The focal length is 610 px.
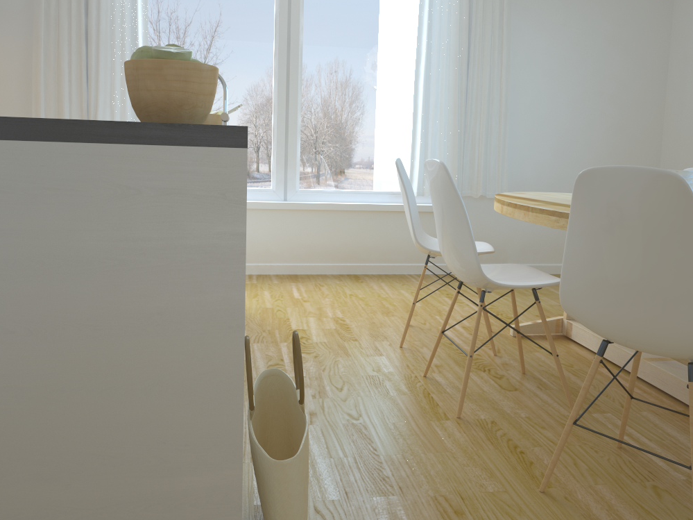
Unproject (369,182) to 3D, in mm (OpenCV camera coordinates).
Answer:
(177, -601, 4721)

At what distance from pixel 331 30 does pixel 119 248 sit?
12.4ft

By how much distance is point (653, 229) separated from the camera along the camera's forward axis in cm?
138

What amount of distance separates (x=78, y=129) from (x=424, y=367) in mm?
1959

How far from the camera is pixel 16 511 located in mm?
1147

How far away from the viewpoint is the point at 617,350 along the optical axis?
2.77 metres

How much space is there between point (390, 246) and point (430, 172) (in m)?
2.48

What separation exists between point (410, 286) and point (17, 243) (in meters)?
3.45

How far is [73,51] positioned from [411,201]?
2596 mm

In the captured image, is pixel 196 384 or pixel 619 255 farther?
pixel 619 255

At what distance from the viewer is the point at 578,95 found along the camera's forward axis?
479 cm

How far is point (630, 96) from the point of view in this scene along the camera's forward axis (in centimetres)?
486

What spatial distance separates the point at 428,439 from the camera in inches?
79.7

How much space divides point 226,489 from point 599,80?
15.2 ft

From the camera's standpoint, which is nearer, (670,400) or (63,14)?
(670,400)

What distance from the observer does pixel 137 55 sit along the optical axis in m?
1.32

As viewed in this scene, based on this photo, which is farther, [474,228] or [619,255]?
[474,228]

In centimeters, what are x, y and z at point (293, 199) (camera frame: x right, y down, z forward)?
(-40, -46, 461)

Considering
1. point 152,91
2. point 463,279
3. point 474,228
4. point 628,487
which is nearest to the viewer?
point 152,91

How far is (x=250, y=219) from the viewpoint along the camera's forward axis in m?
4.53

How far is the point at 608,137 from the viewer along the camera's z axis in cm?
489

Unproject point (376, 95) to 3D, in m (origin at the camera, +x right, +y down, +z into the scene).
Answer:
(0.23, -1.25, 4.61)

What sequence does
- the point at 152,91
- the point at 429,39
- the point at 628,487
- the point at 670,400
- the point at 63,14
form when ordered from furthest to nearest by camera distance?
the point at 429,39, the point at 63,14, the point at 670,400, the point at 628,487, the point at 152,91
